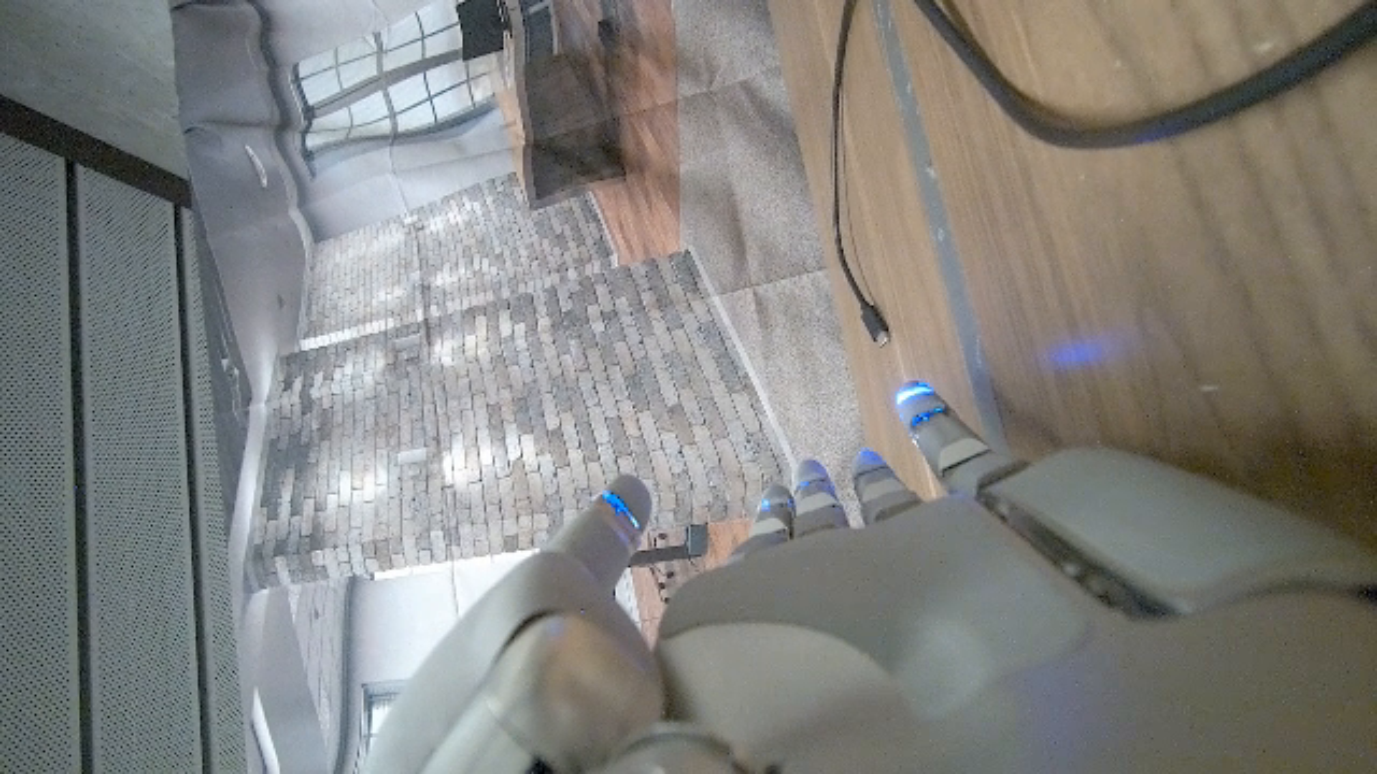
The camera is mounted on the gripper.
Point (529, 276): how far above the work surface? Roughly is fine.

Its height is 0.33 m.

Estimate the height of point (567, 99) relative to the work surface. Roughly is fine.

It's 0.24 m up.

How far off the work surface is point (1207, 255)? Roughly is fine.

It's 0.00 m up.

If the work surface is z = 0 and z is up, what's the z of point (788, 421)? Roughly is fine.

It's 0.06 m up.

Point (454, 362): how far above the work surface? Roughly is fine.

Its height is 0.44 m.

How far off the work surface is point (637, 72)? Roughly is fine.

Its height is 0.15 m.

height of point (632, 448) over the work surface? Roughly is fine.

Its height is 0.24 m.

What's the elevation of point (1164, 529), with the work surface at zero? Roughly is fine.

Its height is 0.04 m.

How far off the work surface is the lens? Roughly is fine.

It's 0.08 m up.

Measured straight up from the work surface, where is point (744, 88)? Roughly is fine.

Its height is 0.04 m.

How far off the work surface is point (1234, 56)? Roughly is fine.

Its height is 0.00 m.

